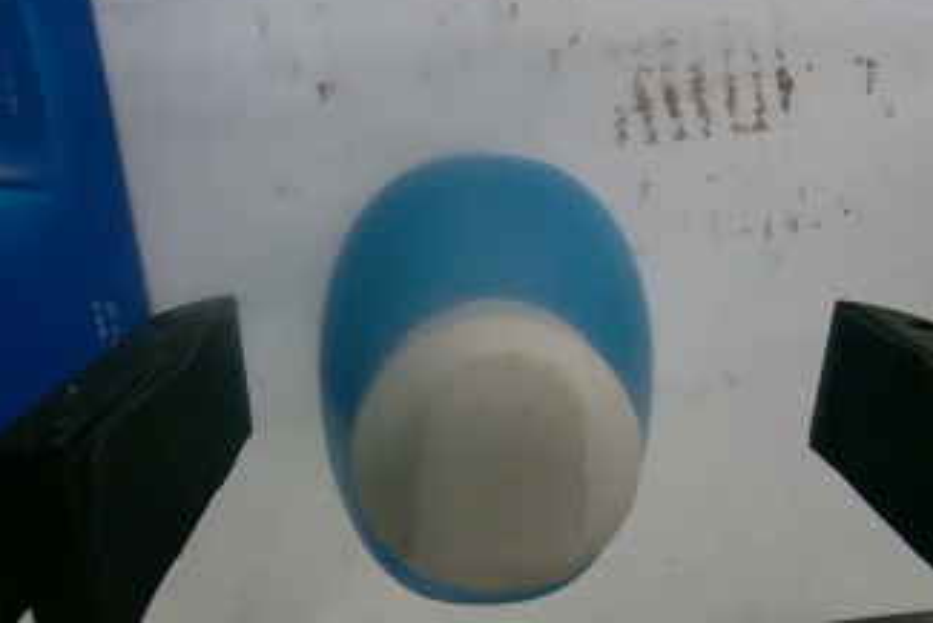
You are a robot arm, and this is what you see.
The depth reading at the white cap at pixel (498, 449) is 6.0 cm.
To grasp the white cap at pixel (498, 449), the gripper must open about 3.0 cm.
